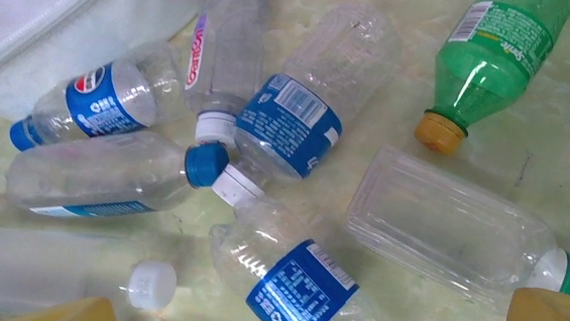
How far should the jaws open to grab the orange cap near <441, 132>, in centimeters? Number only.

2.8

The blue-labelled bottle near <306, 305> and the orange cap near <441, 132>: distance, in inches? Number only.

5.3

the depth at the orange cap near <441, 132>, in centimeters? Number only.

25.0

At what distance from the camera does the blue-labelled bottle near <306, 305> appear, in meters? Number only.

0.209

